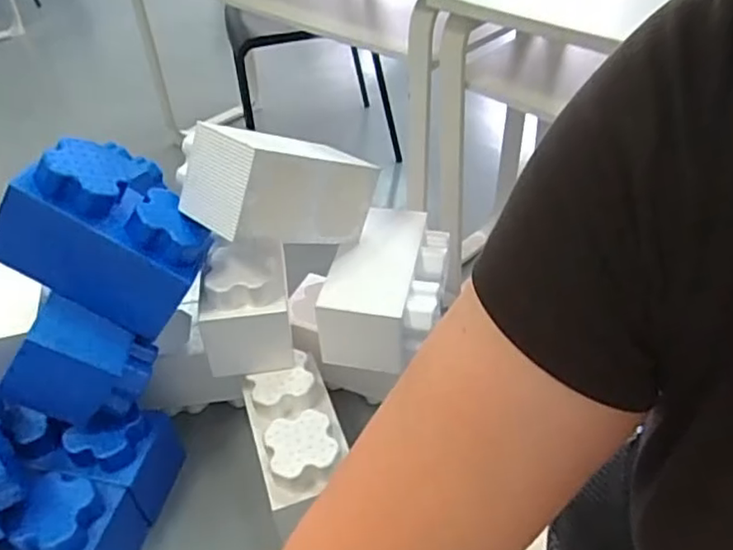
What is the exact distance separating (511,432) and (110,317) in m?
0.942

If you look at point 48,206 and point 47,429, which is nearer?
point 48,206

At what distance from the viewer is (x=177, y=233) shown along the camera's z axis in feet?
3.240

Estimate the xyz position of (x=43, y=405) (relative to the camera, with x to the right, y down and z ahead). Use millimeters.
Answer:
(-529, 214, 1015)

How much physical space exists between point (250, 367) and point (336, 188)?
0.363 m

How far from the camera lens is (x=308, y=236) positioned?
105.8cm

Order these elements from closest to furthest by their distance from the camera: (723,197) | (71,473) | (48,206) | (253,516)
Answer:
(723,197)
(48,206)
(71,473)
(253,516)

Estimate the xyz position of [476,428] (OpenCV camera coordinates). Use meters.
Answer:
(0.043, 0.059, 0.241)

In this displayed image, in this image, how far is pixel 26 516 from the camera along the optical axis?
97.1 cm

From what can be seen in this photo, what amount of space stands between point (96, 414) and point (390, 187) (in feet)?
3.898

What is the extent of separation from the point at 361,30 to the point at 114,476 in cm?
97.2

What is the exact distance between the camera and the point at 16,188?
0.915 m

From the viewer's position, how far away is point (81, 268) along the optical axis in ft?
3.294

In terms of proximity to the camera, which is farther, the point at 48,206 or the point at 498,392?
the point at 48,206

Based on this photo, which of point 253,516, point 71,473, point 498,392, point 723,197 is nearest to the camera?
point 723,197

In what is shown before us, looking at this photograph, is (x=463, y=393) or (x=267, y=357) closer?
(x=463, y=393)

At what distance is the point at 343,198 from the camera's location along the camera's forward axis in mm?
1080

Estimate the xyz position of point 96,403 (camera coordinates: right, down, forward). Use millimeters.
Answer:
(-449, 213, 1029)

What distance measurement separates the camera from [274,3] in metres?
1.522

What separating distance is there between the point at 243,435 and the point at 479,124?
116.2 centimetres

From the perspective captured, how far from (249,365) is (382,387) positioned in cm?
30.7

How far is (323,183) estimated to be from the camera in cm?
103.1

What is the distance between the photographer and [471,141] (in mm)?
1933
